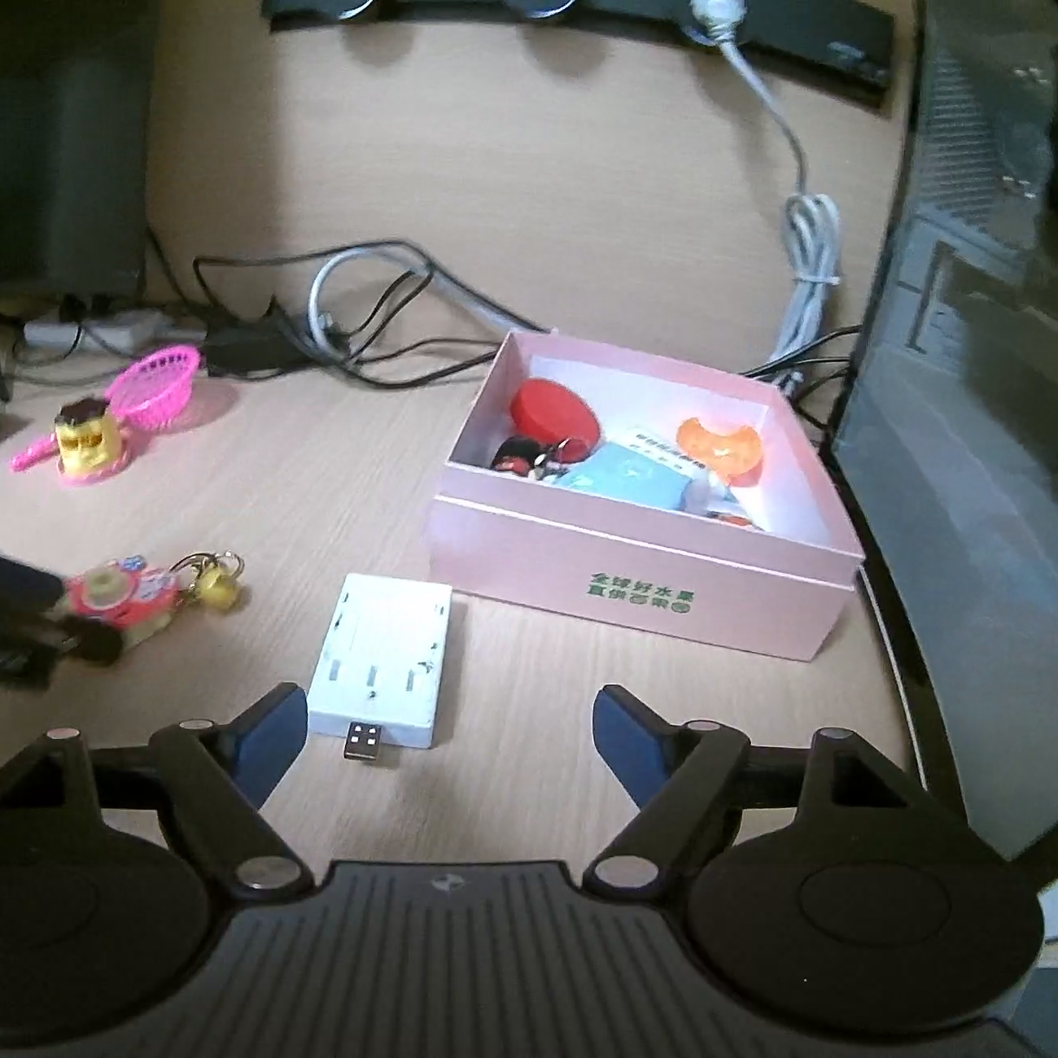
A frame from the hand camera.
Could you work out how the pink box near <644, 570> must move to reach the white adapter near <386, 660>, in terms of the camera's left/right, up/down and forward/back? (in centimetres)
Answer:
Left 11.0 cm, then down 3.5 cm, then back 1.5 cm
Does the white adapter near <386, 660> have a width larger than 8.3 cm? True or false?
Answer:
False
